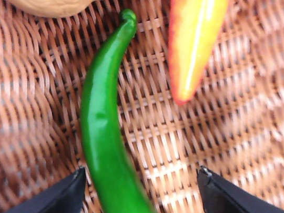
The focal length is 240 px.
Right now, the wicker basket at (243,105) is 89 mm from the gripper tips.
